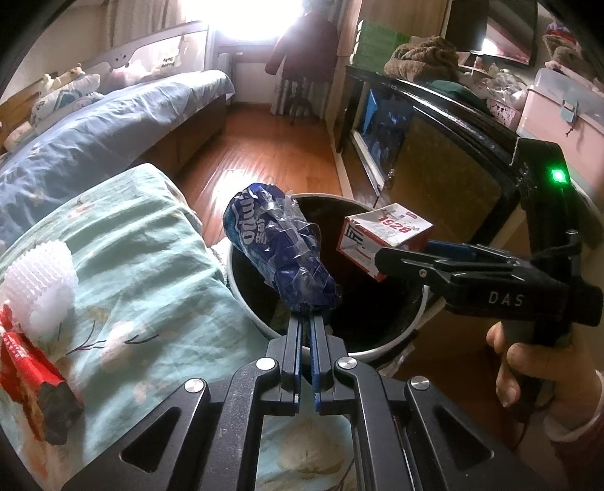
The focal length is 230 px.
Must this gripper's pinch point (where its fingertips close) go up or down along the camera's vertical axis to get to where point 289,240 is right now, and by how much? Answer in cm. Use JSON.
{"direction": "up", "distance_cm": 4.6}

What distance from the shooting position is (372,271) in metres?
0.16

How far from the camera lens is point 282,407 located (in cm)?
6.7

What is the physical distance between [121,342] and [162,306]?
42mm

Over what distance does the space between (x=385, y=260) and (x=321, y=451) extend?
0.410ft

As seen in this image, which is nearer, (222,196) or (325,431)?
(325,431)

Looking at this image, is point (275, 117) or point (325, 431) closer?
point (325, 431)

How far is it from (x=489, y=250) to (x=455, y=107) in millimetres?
291

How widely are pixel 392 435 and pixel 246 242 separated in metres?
0.12

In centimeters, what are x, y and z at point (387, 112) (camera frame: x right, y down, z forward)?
(27.5, -49.8, 63.9)

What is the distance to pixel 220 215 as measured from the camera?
89.9cm

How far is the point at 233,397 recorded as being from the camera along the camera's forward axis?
0.200ft

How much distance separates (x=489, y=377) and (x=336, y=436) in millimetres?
799

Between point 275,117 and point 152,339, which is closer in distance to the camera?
point 152,339

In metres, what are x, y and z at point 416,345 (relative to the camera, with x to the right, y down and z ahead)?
(0.253, 0.193, 0.467)

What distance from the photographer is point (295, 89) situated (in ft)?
5.67

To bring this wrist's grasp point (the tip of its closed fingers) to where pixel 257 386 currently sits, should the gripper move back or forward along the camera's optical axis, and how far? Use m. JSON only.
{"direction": "back", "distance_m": 0.063}

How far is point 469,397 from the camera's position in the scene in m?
0.50

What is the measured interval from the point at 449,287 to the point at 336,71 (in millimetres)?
1985

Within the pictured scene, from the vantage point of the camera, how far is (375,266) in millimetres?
160

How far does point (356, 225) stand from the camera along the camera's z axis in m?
0.17

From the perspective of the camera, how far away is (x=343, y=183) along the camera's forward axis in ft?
3.62

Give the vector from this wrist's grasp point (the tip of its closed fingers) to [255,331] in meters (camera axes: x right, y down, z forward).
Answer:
(-0.033, 0.012, 0.017)

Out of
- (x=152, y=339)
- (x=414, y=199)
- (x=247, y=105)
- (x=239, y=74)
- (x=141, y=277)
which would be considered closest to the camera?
(x=152, y=339)

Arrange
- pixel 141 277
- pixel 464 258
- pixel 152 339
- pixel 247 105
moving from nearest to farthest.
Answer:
pixel 152 339
pixel 141 277
pixel 464 258
pixel 247 105

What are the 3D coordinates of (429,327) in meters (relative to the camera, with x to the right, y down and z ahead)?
(0.248, 0.135, 0.409)

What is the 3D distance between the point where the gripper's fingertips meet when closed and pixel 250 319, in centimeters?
4.5
